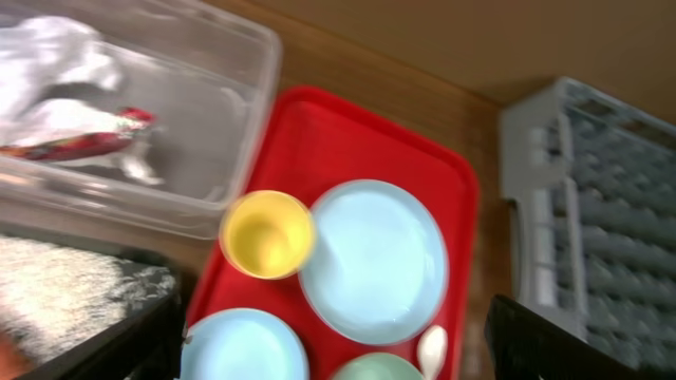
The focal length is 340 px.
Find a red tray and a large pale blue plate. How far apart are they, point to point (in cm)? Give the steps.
Red tray: pixel (332, 144), depth: about 43.5 cm
Large pale blue plate: pixel (374, 274), depth: about 40.3 cm
Difference in the image plane: about 16.6 cm
Depth difference = 43.5 - 40.3 = 3.2 cm
Total distance = sqrt(difference in the image plane^2 + depth difference^2) = sqrt(16.6^2 + 3.2^2) = 16.9 cm
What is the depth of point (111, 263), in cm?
31.8
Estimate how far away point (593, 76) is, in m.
0.479
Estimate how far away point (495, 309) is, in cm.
9.0
